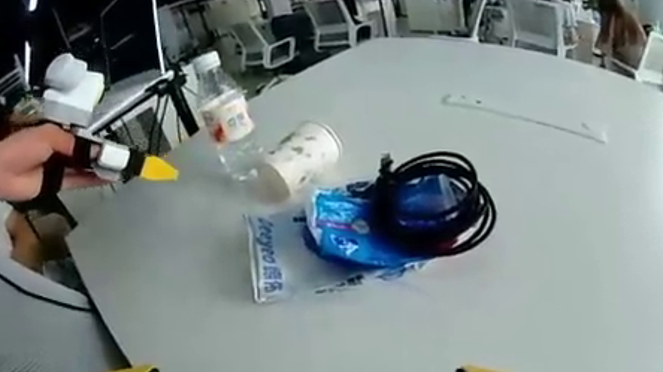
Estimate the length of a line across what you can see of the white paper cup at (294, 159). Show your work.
Actual size ≈ 5.4 cm
Edges: (281, 142), (311, 182)
Size in the image = √((311 − 281)² + (182 − 142)²) = 50 px
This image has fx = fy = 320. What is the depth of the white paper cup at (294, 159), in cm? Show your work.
Depth = focal length × actual size / size in the image = 320 × 5.4 / 50 = 34.6 cm
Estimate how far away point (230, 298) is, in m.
0.272
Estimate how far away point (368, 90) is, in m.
0.568
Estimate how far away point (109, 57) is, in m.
0.621
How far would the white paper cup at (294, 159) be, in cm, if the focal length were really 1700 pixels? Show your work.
Depth = focal length × actual size / size in the image = 1700 × 5.4 / 50 = 183.6 cm
